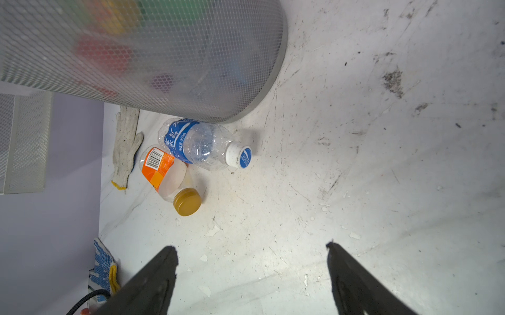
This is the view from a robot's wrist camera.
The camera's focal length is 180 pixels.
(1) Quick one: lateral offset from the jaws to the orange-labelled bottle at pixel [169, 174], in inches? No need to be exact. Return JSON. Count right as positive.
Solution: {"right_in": -5}
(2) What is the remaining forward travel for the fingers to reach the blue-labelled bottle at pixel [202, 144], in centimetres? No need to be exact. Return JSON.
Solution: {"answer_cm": 16}
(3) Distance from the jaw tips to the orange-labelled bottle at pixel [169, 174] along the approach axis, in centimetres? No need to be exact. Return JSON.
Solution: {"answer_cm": 20}
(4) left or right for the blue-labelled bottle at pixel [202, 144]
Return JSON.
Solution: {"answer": "left"}
